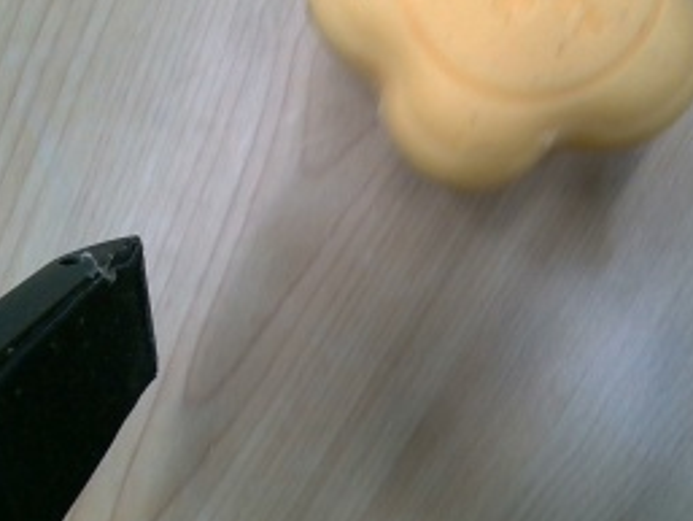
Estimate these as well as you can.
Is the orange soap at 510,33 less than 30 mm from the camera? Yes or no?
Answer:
No.
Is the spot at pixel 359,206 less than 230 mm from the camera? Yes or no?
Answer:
Yes.
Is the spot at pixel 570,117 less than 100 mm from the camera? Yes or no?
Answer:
Yes.
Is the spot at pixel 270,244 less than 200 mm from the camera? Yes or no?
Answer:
Yes.
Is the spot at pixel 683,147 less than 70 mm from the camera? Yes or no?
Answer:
No.
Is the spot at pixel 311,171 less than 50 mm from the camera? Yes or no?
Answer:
No.
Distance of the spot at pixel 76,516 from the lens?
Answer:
144 mm.
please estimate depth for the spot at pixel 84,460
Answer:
75 mm.
